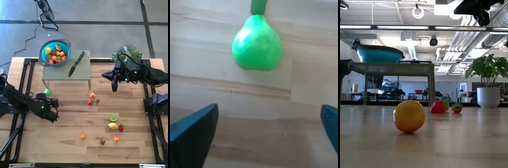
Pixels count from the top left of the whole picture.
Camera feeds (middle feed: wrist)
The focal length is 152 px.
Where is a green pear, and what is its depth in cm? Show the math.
Location: (257, 44)
Opposite edges: (233, 40), (280, 44)
Apparent size = sqrt((280 - 233)**2 + (44 - 40)**2) = 47 px
Real size ~ 4.3 cm
Distance from the camera = focal length * real size / apparent size = 152 * 4.3 / 47 = 13.9 cm
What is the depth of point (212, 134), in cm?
9.5
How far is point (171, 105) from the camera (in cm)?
13.0
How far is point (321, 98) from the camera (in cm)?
14.3
